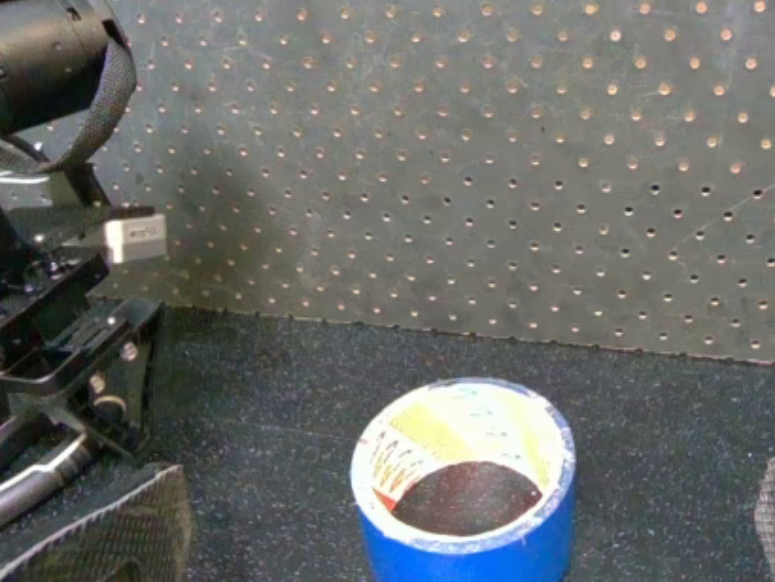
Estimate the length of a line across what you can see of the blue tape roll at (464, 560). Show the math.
Real span ≈ 8.4 cm
Edges: (354, 496), (575, 496)
Span in pixels = 575 − 354 = 221 px
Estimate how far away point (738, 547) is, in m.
0.258
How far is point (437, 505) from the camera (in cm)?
28.5
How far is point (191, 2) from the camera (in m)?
0.346
